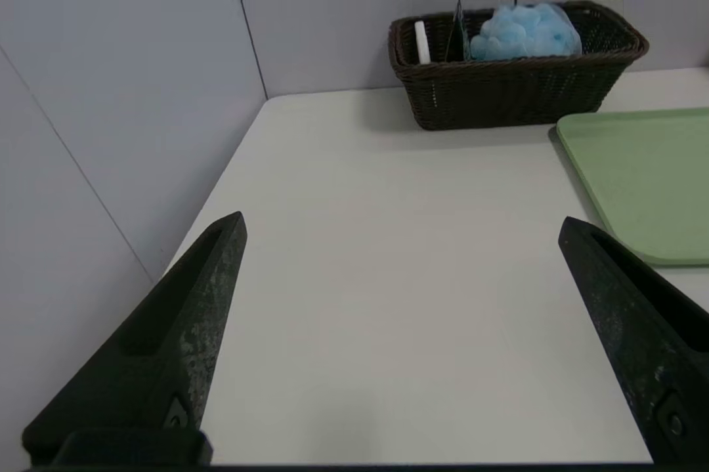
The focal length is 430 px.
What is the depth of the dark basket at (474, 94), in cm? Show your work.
Real size ≈ 26.8 cm
Edges: (398, 76), (642, 55)
Apparent size = sqrt((642 - 398)^2 + (76 - 55)^2) = 245 px
Depth = focal length * real size / apparent size = 430 * 26.8 / 245 = 47.0 cm
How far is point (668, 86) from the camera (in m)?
0.60
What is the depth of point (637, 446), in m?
0.25
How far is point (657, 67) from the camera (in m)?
0.65
